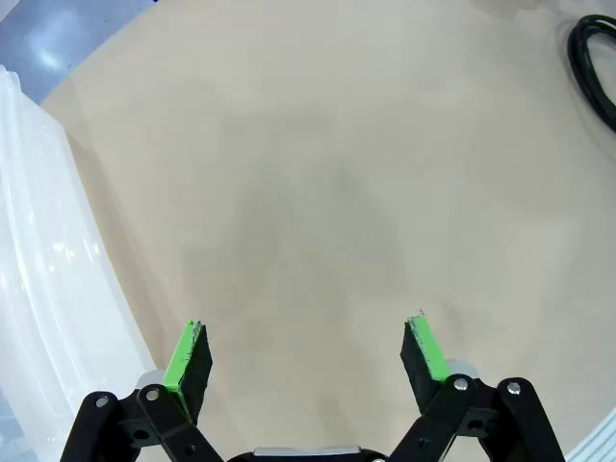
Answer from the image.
- nearer of the point at (174,188) and the translucent white bin at (38,290): the translucent white bin at (38,290)
- the point at (44,36) rearward offset from the point at (210,253): 1.205 m
- the point at (237,340) depth estimate: 0.245 m
- the point at (272,333) range from camera: 0.242 m
